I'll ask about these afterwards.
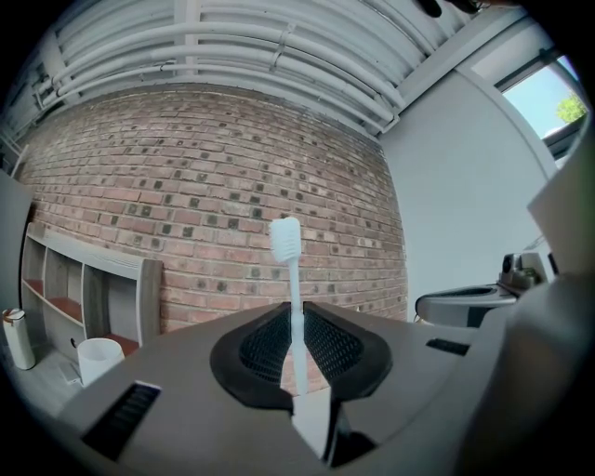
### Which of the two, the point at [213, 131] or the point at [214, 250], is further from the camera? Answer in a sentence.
Between the point at [213, 131] and the point at [214, 250], the more distant from the lens is the point at [213, 131].

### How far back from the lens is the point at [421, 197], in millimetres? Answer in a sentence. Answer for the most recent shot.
From where the picture was taken, the point at [421, 197] is about 830 millimeters away.

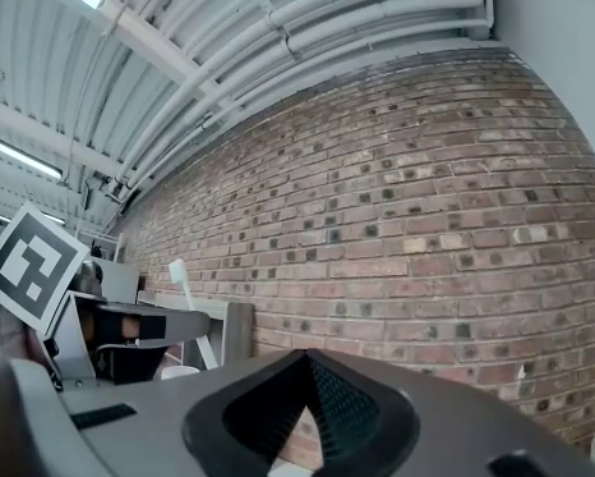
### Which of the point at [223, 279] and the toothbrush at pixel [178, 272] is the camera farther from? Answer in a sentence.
When the point at [223, 279] and the toothbrush at pixel [178, 272] are compared by camera distance, the farther is the point at [223, 279].

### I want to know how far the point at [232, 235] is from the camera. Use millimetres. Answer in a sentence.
The estimated depth of the point at [232, 235] from the camera is 891 millimeters.

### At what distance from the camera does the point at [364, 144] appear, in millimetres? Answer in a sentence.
The distance between the lens and the point at [364, 144] is 686 millimeters.

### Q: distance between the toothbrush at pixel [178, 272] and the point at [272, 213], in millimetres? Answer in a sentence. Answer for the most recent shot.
Taking depth into account, the toothbrush at pixel [178, 272] and the point at [272, 213] are 635 millimeters apart.

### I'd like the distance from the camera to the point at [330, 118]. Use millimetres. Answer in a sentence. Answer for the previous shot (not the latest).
From where the picture was taken, the point at [330, 118] is about 937 millimeters away.

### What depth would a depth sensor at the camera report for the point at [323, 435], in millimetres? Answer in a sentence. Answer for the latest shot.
Looking through the camera, the point at [323, 435] is about 72 millimeters away.

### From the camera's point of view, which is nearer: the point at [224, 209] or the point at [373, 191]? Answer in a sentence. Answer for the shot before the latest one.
Comparing how far the point at [224, 209] and the point at [373, 191] are from the camera, the nearer is the point at [224, 209].

